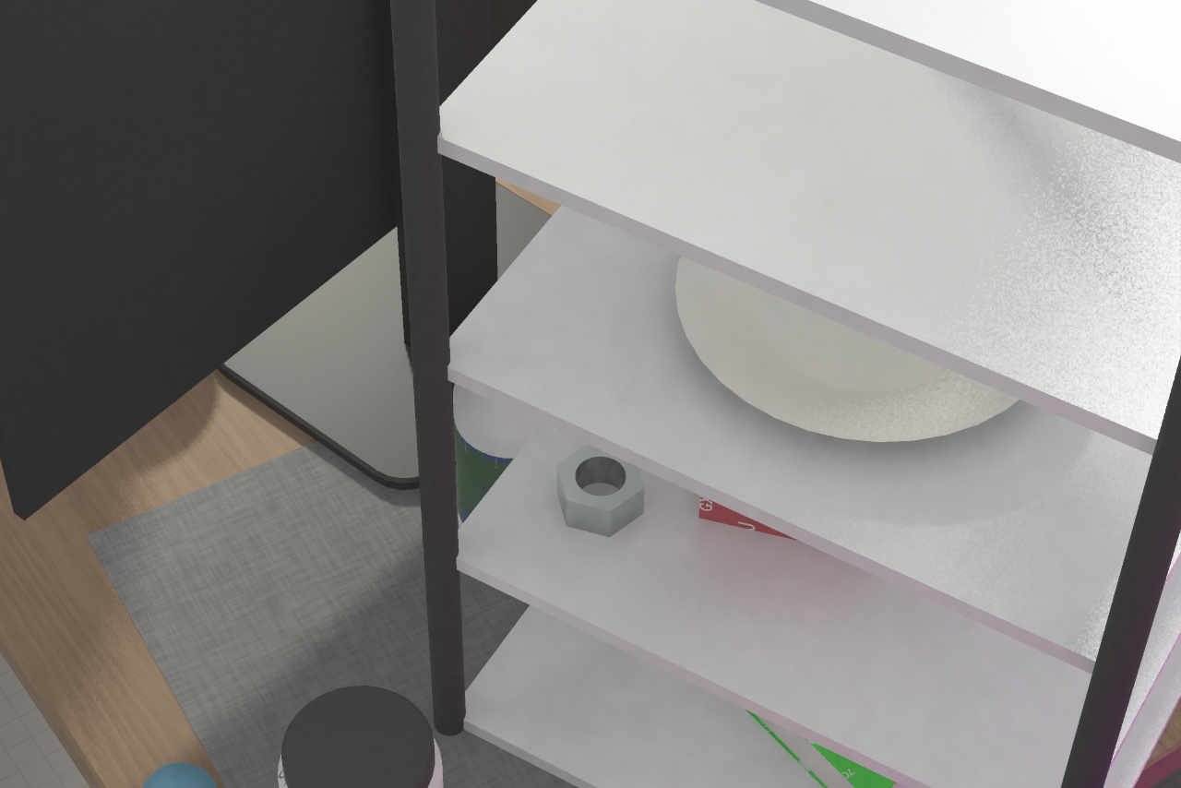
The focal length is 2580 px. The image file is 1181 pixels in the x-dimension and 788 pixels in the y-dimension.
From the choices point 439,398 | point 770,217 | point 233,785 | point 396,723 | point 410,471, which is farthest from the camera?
point 410,471

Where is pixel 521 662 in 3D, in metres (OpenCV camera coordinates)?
(-0.036, 0.142, 1.362)

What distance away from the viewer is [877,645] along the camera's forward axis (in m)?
1.203

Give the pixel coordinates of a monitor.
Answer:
(221, 221)

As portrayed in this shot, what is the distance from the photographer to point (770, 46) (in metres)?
1.063

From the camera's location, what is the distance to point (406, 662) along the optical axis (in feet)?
4.502

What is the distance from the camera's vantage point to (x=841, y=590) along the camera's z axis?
1.224m

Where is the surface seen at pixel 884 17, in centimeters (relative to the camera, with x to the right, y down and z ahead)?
(9.9, -12.7, 86.6)

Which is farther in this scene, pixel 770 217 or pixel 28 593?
pixel 28 593

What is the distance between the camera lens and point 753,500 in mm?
1082

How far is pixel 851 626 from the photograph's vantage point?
121.0 centimetres

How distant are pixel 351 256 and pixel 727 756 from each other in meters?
0.343

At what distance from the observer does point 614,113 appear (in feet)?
3.397

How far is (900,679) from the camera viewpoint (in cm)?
119.1

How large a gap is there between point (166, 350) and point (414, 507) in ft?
0.622

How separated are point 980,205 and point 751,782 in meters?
0.419

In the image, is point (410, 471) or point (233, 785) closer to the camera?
point (233, 785)

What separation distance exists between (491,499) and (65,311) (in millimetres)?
224
